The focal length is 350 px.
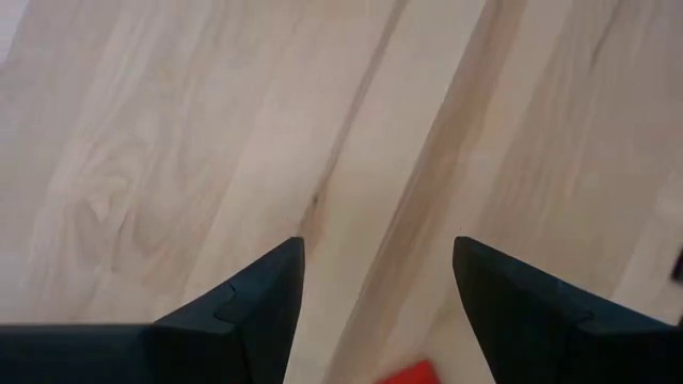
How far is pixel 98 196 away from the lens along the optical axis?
7.60 inches

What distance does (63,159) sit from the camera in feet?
0.629

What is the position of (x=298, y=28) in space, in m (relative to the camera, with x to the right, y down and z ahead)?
(-0.026, -0.093, 0.192)

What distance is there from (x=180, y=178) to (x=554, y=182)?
0.215 metres

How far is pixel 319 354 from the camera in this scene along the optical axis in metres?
0.200

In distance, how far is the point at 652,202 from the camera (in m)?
0.202

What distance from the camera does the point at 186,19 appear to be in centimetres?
19.1

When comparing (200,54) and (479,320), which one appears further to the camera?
(200,54)

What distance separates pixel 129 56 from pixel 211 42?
46 millimetres

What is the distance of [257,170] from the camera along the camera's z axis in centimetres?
19.5

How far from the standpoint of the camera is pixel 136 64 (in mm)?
191

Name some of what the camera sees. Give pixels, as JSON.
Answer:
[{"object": "red block", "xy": [411, 372]}]

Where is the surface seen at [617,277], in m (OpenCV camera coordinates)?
(0.162, 0.049, 0.203)

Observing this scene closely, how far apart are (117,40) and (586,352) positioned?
9.46 inches

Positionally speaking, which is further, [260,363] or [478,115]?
[478,115]

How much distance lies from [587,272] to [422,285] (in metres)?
0.099

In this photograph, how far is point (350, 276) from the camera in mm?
199

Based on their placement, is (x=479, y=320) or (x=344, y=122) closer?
(x=479, y=320)
